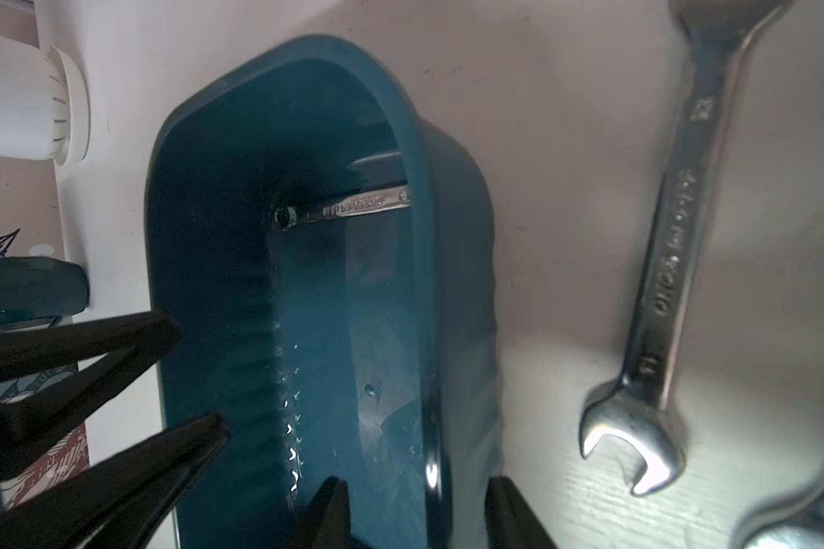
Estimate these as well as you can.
end effector approach distance the wrench @ (721, 21) (centimetres) = 5.4
horizontal and vertical gripper correction for the wrench @ (721, 21) (centimetres; positive means right and up) = 8.2, 10.4
the dark teal storage box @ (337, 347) lateral side vs the fingertips = left
